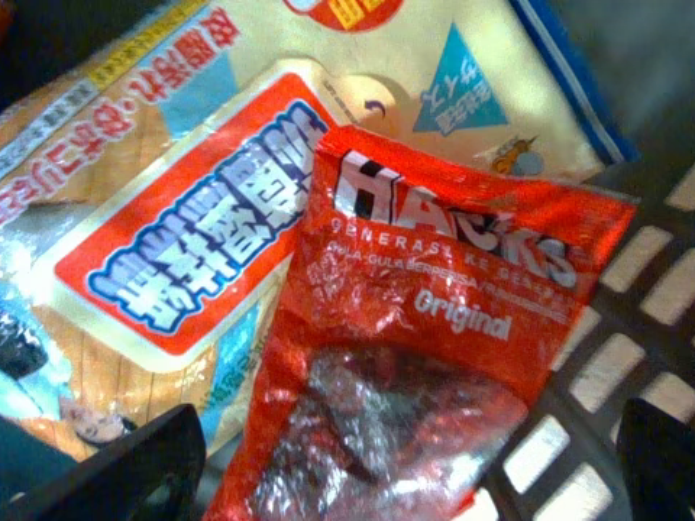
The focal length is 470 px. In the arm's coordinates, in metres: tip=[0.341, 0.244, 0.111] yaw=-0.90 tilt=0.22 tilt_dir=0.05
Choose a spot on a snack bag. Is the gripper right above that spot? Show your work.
Snack bag: at (449, 261)
Going straight down, the gripper lands at: (391, 335)
Error right in the picture ≈ 0.017 m
Error up in the picture ≈ 0.023 m
Picture right, in the arm's axes = (cos(yaw), sin(yaw)) = (cos(-0.90), sin(-0.90)) = (0.622, -0.783)
Picture up, in the arm's axes = (-sin(yaw), cos(yaw)) = (0.783, 0.622)
Move = error right × picture right + error up × picture up = 0.017 × (0.622, -0.783) + 0.023 × (0.783, 0.622) = (0.029, 0.001) m
Goal = tip + move = (0.341, 0.244) + (0.029, 0.001) = (0.370, 0.245) m
Distance to move = √(0.029² + 0.001²) = 0.029 m
Lined up (within 0.02 m)? 0.029 ≥ 0.02, so no
